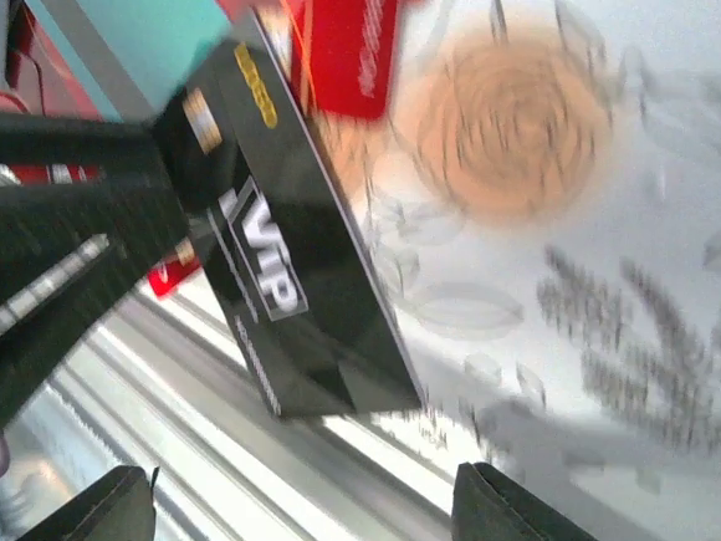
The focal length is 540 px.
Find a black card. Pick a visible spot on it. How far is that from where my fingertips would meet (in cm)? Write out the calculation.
Where the fingertips would meet: pixel (308, 493), depth: about 9.5 cm
Black card: pixel (290, 272), depth: about 12.0 cm
Ahead = object depth - fingertip depth = 12.0 - 9.5 = 2.5 cm
Right of the fingertips: about -0.4 cm
Down from the fingertips: about -4.1 cm
Distance = sqrt(ahead^2 + right^2 + down^2) = sqrt(2.5^2 + (-0.4)^2 + (-4.1)^2) = 4.8 cm
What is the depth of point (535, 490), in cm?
9.5
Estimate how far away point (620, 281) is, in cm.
7.4
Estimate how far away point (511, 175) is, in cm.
8.0
